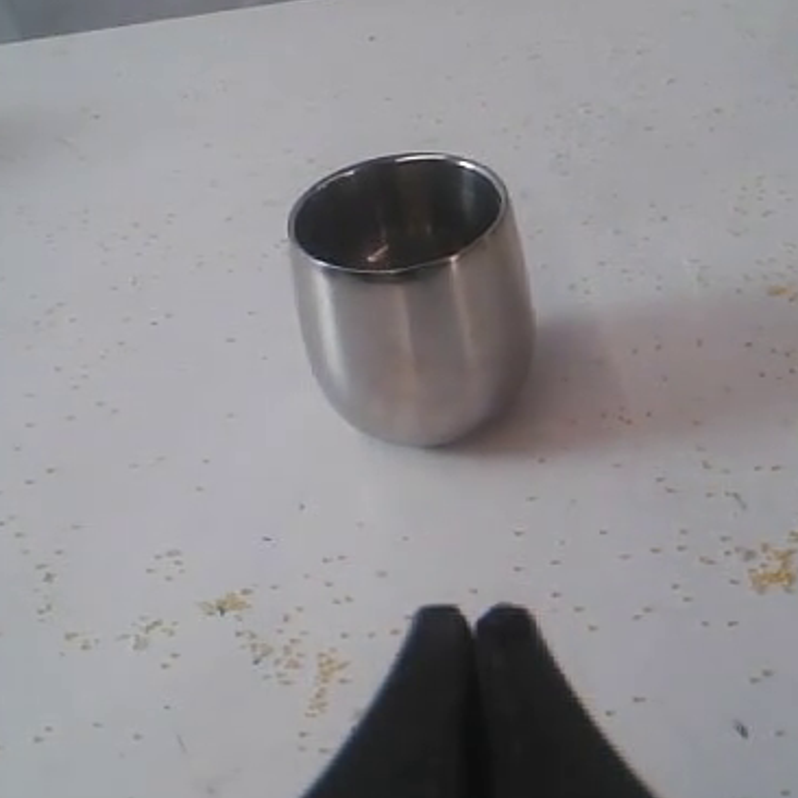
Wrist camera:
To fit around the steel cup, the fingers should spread 7.1 centimeters.
